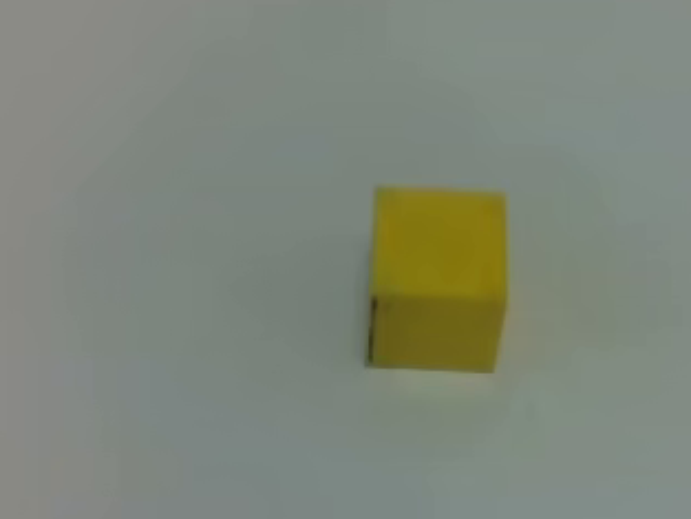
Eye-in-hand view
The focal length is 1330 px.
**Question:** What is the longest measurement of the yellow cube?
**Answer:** It measures roughly 55 millimetres.

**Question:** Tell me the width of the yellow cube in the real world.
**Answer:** I'd say 39 millimetres.

